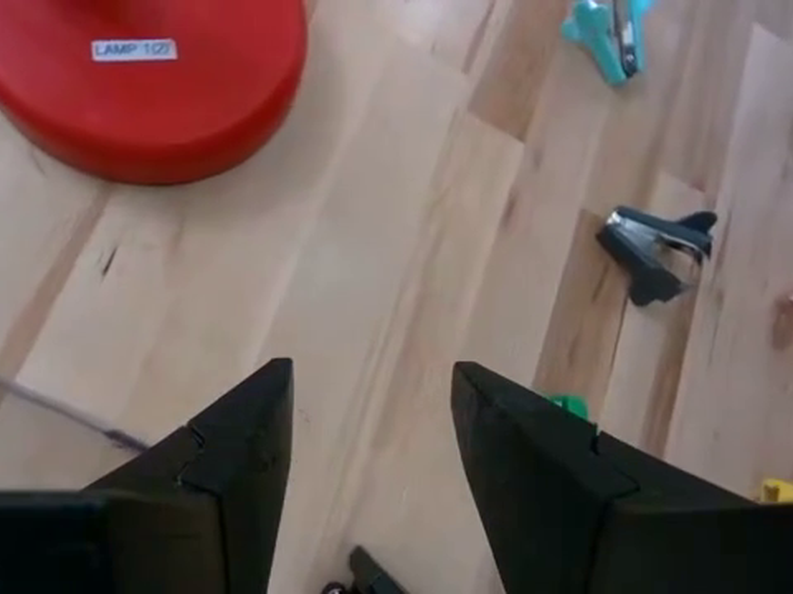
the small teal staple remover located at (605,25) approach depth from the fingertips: 24.7 centimetres.
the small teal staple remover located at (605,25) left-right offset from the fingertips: Right by 15.0 centimetres.
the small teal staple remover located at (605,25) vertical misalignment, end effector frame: Up by 10.1 centimetres.
